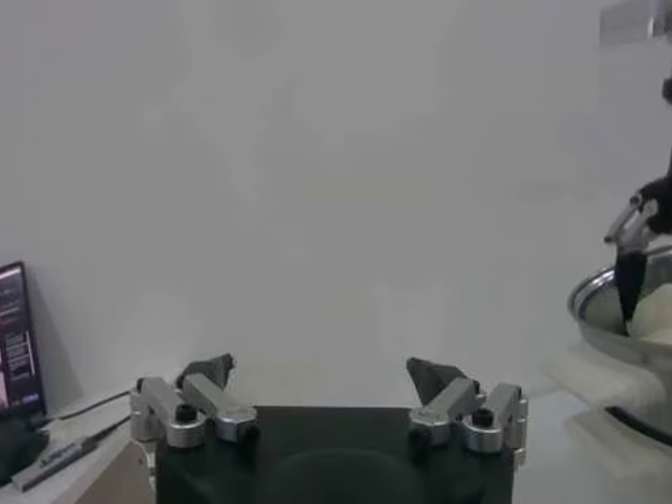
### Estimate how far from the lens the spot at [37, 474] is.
~42.0 cm

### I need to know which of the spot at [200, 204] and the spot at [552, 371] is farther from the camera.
the spot at [200, 204]

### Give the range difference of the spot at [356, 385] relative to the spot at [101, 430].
~21.3 cm

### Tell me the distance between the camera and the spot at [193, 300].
~69.5 cm

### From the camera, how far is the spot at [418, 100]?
~65.9 cm

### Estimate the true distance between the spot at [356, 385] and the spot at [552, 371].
~38.3 cm

